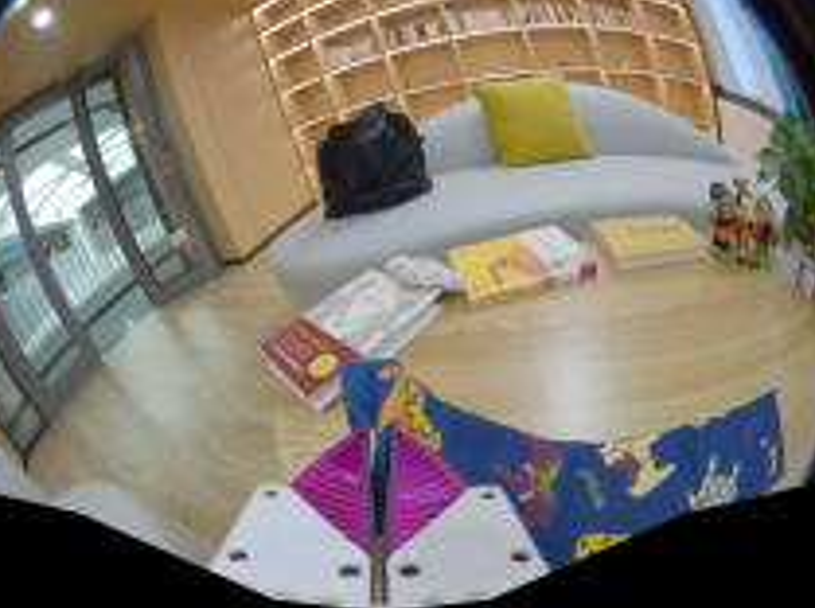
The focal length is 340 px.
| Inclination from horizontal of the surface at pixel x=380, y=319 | 3 degrees |
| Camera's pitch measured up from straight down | 58 degrees |
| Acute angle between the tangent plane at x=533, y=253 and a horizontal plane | 2 degrees |
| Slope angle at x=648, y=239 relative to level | 2 degrees |
